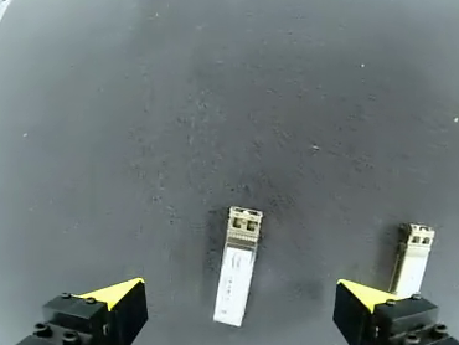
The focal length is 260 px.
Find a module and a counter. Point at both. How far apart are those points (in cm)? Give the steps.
Module: at (237, 248), depth ≈ 11.6 cm
Counter: at (326, 71), depth ≈ 12.0 cm
Offset in the image plane ≈ 9.9 cm
Depth offset = 12.0 − 11.6 = 0.4 cm
Straight-line distance = √(offset in the image plane² + depth offset²) = √(9.9² + 0.4²) = 9.9 cm
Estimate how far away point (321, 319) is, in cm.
11.5
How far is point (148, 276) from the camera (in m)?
0.131
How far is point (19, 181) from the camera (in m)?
0.152
